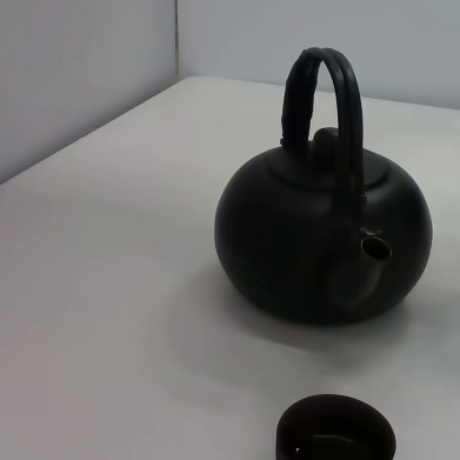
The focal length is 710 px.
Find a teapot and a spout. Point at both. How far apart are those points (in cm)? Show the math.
Teapot: pixel (324, 225), depth ≈ 39.3 cm
Spout: pixel (354, 277), depth ≈ 37.5 cm
Difference in the image plane ≈ 3.0 cm
Depth difference = 39.3 - 37.5 = 1.8 cm
Total distance = √(difference in the image plane² + depth difference²) = √(3.0² + 1.8²) = 3.5 cm
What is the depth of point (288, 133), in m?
0.447
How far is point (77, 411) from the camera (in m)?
0.356
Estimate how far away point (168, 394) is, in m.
0.370
